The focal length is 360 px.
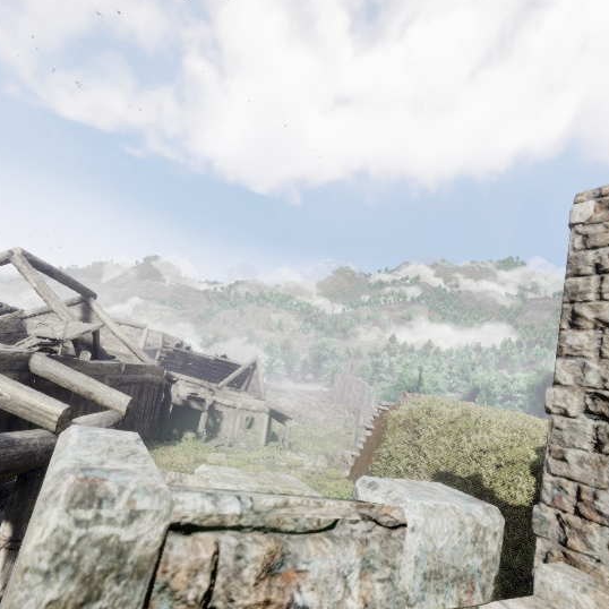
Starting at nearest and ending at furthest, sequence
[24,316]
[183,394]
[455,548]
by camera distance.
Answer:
[455,548]
[24,316]
[183,394]

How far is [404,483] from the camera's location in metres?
1.26

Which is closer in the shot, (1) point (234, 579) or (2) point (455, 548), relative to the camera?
(1) point (234, 579)

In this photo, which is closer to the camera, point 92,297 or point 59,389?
point 59,389

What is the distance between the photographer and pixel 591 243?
4.41 metres

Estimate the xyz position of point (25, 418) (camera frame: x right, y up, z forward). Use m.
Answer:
(-4.35, -1.80, 5.51)

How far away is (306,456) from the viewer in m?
14.9

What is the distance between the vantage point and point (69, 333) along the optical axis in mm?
10518

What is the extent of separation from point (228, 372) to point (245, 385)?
1.91 m

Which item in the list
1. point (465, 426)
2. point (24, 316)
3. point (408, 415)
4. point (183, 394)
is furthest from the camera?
point (183, 394)

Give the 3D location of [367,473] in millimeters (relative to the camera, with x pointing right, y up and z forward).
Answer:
(2113, -5777, 12030)

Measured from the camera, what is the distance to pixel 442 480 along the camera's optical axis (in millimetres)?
9586

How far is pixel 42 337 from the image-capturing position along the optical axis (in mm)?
9029

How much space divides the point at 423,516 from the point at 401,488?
0.53 feet

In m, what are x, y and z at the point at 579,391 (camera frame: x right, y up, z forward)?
(3.04, -0.98, 4.01)

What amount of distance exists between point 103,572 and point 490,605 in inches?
139

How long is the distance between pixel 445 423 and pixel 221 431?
706 inches

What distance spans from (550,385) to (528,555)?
52.9 meters

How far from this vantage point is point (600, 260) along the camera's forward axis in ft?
14.0

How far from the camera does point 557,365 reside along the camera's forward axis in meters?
4.27

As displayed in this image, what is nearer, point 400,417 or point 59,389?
point 59,389

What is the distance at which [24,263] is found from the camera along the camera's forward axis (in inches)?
508

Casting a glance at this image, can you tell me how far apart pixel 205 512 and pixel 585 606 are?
4.08 meters
